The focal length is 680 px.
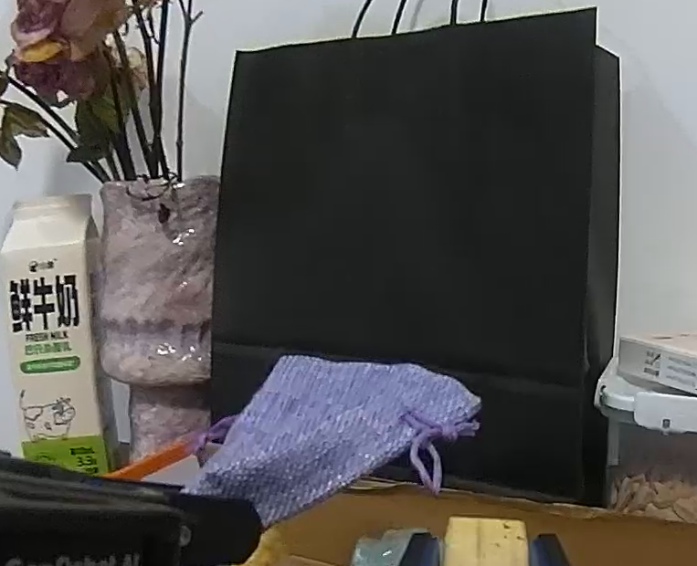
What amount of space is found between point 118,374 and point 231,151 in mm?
180

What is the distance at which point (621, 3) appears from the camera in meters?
0.41

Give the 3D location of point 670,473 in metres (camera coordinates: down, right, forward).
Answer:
(0.101, 0.172, 0.325)

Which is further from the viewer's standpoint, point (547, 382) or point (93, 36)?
point (93, 36)

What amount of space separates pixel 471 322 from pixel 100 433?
311 millimetres

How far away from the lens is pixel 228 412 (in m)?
0.45

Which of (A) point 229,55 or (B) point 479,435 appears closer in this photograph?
(B) point 479,435

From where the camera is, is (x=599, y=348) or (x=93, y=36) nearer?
(x=599, y=348)

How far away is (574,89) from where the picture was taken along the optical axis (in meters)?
0.32

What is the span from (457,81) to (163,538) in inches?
12.25

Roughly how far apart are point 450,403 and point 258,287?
0.25m

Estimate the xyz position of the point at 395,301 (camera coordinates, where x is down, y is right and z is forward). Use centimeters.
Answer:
(1.1, 2.7, 38.9)

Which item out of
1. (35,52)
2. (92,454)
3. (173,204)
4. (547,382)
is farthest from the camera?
(92,454)

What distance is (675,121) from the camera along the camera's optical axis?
1.323 ft

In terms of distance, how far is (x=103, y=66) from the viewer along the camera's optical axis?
43.0 cm

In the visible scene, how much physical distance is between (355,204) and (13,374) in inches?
11.90

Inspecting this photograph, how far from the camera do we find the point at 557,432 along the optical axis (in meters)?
0.34

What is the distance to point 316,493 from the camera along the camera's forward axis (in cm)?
19.1

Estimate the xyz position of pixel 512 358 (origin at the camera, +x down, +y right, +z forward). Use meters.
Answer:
(0.040, 0.086, 0.351)

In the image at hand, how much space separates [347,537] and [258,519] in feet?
0.66

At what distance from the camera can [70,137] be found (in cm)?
50.9

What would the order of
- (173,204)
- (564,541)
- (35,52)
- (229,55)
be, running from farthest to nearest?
(229,55) → (173,204) → (35,52) → (564,541)

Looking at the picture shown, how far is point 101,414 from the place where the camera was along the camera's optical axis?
50.8 centimetres
